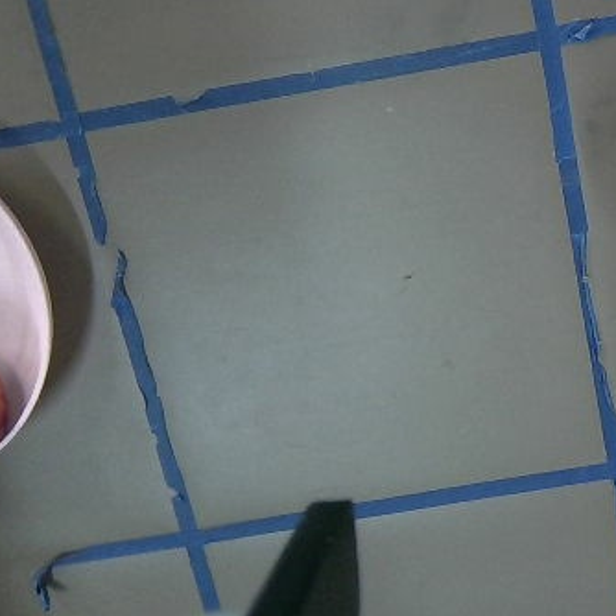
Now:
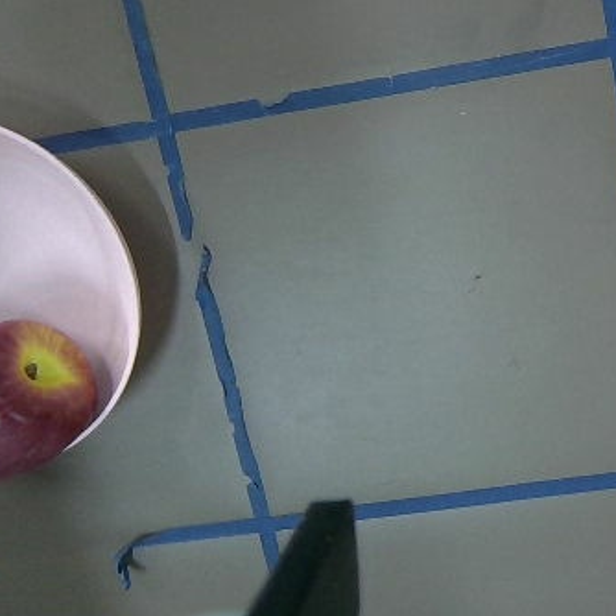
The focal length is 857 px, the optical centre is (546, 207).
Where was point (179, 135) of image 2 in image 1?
[90, 135]
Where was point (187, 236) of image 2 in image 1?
[100, 241]
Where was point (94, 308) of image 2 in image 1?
[3, 319]
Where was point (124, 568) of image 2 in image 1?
[43, 589]
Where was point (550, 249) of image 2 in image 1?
[482, 247]
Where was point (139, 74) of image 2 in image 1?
[44, 71]
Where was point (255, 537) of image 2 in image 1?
[182, 551]
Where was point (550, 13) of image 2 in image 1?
[477, 6]
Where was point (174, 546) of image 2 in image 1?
[95, 564]
